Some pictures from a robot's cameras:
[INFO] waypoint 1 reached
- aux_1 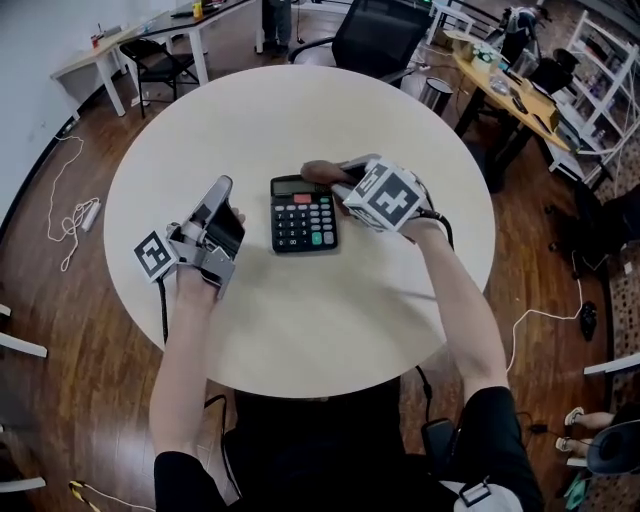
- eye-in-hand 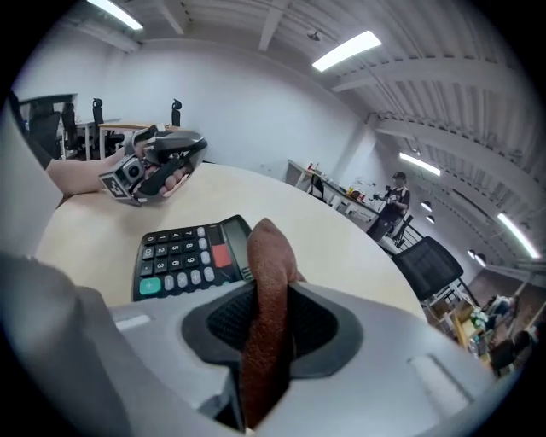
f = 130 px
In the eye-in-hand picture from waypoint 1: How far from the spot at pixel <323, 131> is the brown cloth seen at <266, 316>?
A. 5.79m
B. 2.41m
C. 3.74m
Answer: C
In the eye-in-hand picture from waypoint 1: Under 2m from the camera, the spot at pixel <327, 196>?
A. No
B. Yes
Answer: A
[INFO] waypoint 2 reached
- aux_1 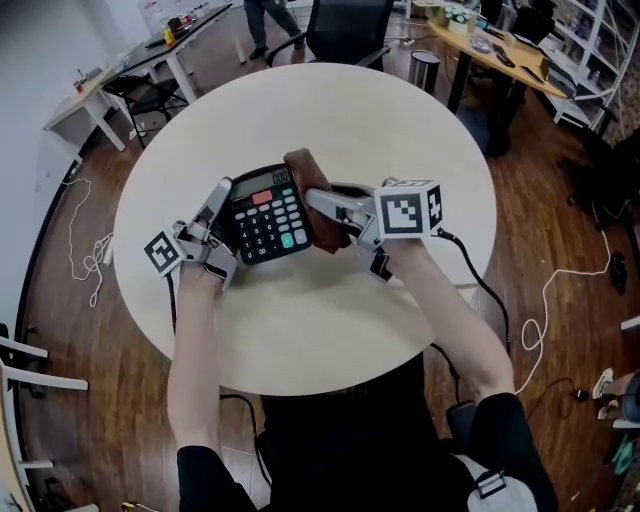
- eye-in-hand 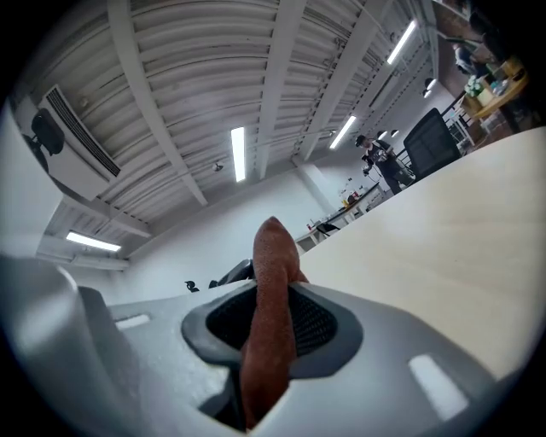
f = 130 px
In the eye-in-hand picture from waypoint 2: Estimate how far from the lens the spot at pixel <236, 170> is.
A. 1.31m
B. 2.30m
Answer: B
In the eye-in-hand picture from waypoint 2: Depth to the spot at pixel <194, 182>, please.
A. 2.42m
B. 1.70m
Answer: A
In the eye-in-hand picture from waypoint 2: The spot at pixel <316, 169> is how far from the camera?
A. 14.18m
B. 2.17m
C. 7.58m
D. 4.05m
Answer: D
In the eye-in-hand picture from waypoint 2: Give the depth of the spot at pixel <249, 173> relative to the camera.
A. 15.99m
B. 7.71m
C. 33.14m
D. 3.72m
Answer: D
